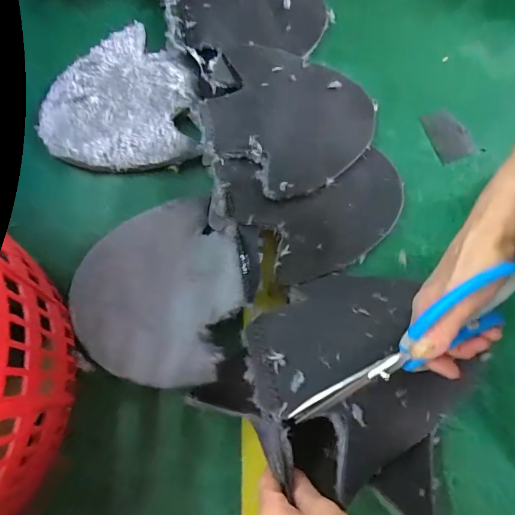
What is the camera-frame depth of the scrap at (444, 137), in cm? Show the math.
Edge pixels: (435, 111), (460, 159)
True size across the line of sight ~ 6.7 cm
Apparent size = sqrt((460 - 435)**2 + (159 - 111)**2) = 54 px
Focal length ~ 390 px
Depth = focal length * true size / apparent size = 390 * 6.7 / 54 = 48.4 cm
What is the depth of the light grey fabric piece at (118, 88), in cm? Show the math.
Edge pixels: (44, 98), (197, 98)
True size across the line of sight ~ 19.4 cm
Apparent size = 197 - 44 = 153 px
Depth = focal length * true size / apparent size = 390 * 19.4 / 153 = 49.5 cm
